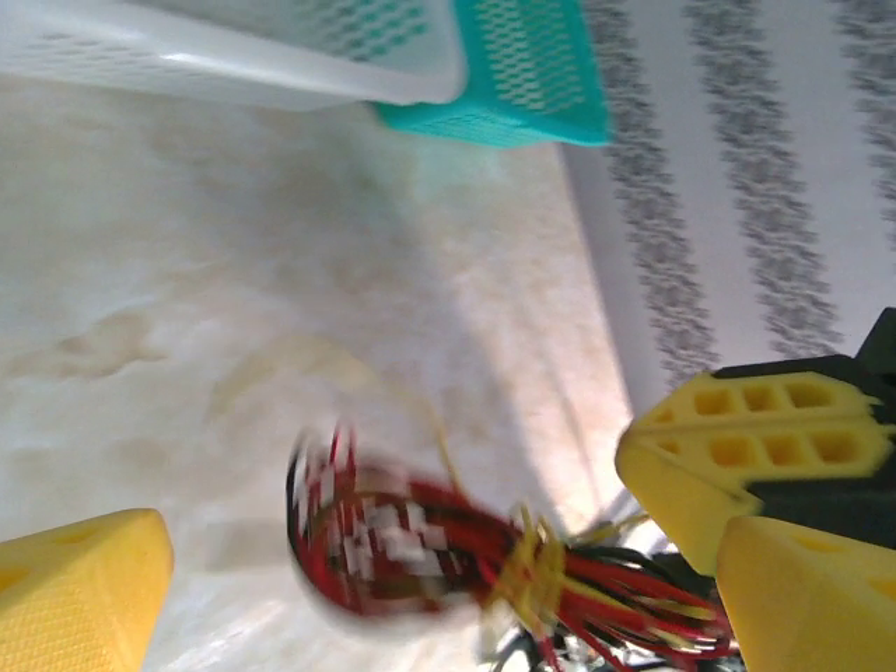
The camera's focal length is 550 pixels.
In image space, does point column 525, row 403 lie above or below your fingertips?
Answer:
above
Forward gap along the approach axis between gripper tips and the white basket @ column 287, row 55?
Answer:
17.7 centimeters
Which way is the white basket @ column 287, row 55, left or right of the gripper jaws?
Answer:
left
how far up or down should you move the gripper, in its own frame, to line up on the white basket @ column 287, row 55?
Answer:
7.9 centimeters up
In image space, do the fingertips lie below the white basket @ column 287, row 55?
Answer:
yes
